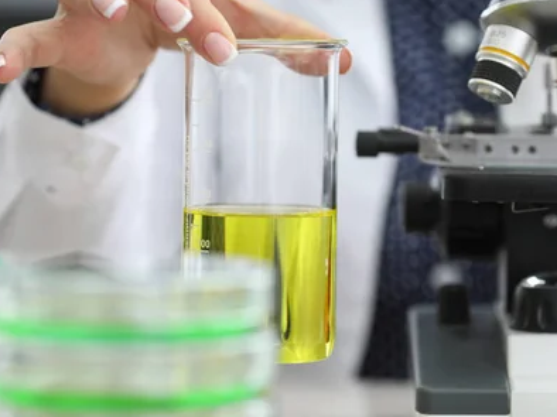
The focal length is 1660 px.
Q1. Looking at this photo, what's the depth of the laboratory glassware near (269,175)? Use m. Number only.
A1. 0.709

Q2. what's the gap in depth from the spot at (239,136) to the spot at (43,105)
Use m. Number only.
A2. 0.243

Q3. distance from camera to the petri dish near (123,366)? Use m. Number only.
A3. 0.505

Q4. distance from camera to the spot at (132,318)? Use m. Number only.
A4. 0.503

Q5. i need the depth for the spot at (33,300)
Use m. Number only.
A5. 0.506

